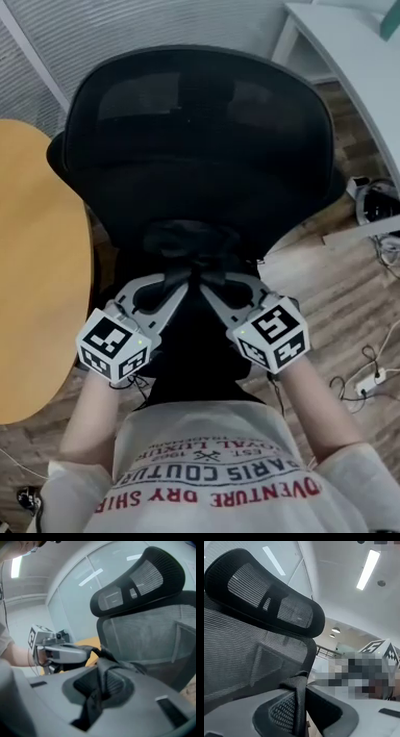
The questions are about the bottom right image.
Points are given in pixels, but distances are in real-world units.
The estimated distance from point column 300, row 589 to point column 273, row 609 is 170.4 cm.
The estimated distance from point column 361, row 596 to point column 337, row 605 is 96.0 cm.
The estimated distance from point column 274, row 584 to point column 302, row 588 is 172.3 cm.
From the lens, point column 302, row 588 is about 167.7 cm away.
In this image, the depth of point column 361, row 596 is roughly 256.0 cm.
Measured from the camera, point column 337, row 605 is 295.9 cm away.
